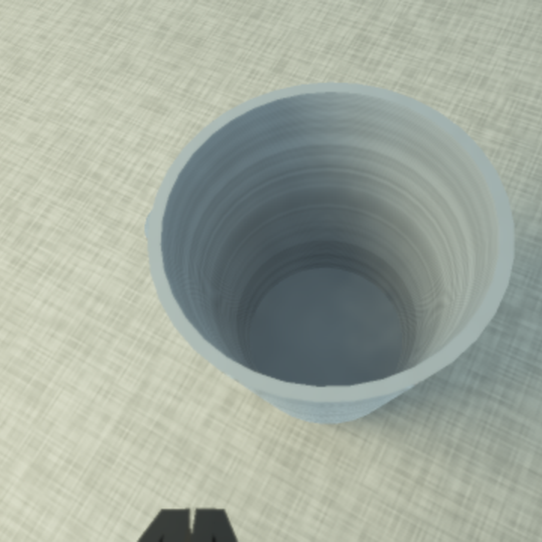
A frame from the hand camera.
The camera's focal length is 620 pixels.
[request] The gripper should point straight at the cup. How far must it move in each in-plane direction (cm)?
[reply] right 3.6, up 3.9
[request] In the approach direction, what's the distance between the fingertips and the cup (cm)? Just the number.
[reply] 10.2
